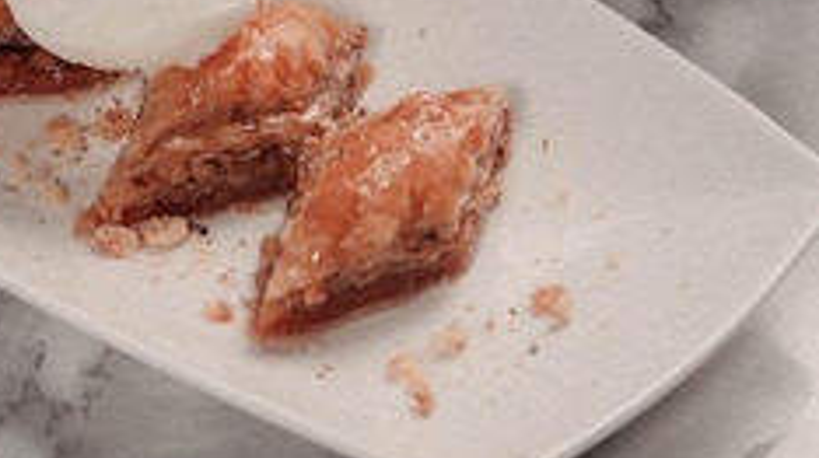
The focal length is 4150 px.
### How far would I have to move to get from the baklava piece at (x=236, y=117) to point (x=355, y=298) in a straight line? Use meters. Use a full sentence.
The 3D distance between the baklava piece at (x=236, y=117) and point (x=355, y=298) comes to 0.04 m.

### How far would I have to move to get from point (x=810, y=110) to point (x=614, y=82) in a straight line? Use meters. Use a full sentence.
The 3D distance between point (x=810, y=110) and point (x=614, y=82) comes to 0.04 m.

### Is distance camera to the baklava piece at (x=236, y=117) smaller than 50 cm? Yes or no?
no

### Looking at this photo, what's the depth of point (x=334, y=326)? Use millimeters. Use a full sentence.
Point (x=334, y=326) lies at roughly 709 mm from the camera.

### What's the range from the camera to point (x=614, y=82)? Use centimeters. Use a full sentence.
In camera coordinates, point (x=614, y=82) has a depth of 75 cm.

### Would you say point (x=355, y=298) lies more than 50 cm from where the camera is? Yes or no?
yes

